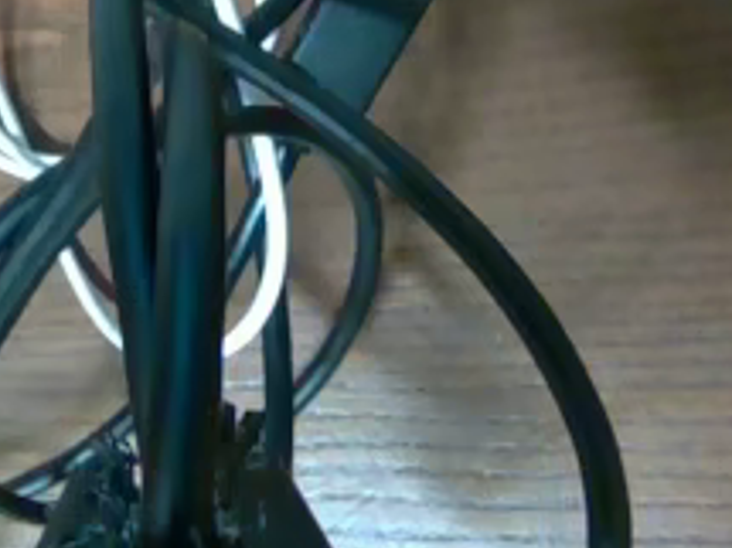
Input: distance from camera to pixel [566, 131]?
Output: The picture puts pixel [566, 131] at a depth of 8.4 in.
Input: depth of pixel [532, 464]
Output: From the look of it, pixel [532, 464] is 8.5 in from the camera.
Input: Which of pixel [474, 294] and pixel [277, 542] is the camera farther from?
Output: Between pixel [474, 294] and pixel [277, 542], the one lying at greater depth is pixel [474, 294].
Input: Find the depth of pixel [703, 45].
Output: From where the picture was taken, pixel [703, 45] is about 8.2 in away.
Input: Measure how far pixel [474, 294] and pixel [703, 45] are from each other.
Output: The vector from pixel [474, 294] to pixel [703, 45] has a length of 2.4 in.
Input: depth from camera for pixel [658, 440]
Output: The picture puts pixel [658, 440] at a depth of 8.3 in.
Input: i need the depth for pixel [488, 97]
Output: The depth of pixel [488, 97] is 8.5 in.
